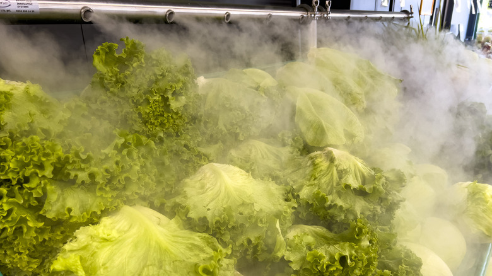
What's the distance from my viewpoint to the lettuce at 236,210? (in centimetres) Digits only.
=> 82.0
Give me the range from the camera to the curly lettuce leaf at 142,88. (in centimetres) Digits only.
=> 84.5
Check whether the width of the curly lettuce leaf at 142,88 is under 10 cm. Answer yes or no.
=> no
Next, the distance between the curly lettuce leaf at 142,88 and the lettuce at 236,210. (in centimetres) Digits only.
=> 31.4
